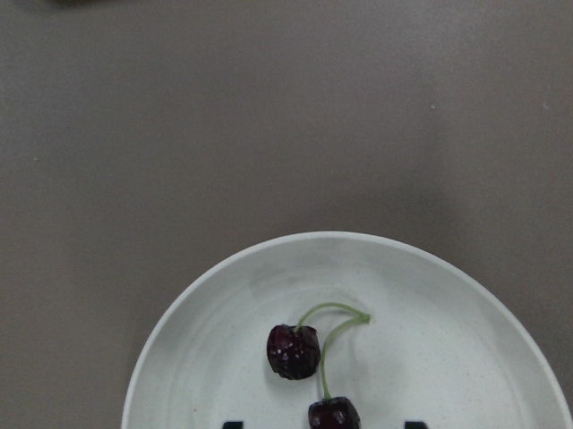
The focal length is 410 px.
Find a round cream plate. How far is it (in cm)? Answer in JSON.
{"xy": [224, 313], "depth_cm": 20.7}
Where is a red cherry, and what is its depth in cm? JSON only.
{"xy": [295, 349], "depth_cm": 19.8}
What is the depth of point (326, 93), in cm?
21.8
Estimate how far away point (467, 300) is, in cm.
18.2
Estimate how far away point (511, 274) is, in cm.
19.8
